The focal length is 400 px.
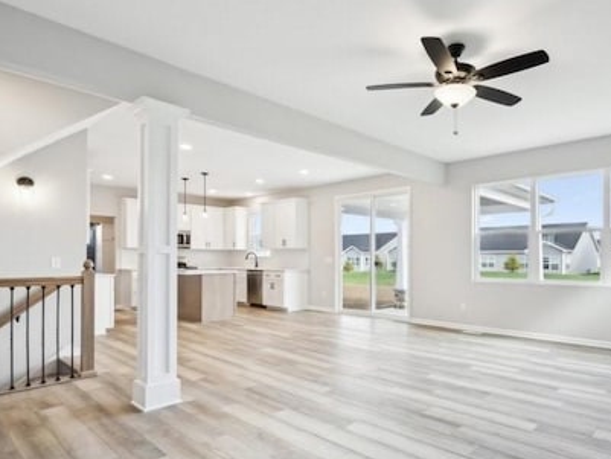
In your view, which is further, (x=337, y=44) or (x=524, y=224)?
(x=524, y=224)

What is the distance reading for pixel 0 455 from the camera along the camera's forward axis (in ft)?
8.75

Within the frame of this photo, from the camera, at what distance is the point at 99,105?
429cm

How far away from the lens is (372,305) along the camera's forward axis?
7733mm

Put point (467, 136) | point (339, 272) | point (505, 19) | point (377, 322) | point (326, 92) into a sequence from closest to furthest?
1. point (505, 19)
2. point (326, 92)
3. point (467, 136)
4. point (377, 322)
5. point (339, 272)

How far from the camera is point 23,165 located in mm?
4978

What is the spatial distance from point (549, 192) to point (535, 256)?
918 mm

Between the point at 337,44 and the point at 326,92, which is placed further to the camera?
the point at 326,92

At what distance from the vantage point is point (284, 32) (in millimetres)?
2922

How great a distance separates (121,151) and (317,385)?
181 inches

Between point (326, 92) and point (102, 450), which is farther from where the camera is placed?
point (326, 92)

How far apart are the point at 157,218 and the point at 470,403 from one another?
9.34 feet

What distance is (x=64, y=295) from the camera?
5149 mm

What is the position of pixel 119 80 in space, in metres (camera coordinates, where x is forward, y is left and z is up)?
(3.29, 1.30, 1.07)

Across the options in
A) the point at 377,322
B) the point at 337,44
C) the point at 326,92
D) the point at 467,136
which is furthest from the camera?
the point at 377,322

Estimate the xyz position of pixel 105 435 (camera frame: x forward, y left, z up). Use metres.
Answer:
(2.85, 1.26, -1.35)

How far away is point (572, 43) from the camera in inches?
104

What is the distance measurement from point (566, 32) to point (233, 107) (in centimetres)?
275

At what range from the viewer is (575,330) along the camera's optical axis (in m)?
4.69

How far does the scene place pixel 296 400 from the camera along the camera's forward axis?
10.7 ft

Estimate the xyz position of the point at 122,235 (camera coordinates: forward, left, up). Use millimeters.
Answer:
(9273, 3676, -161)

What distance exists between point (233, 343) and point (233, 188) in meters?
4.62

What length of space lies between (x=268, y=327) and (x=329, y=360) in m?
2.45
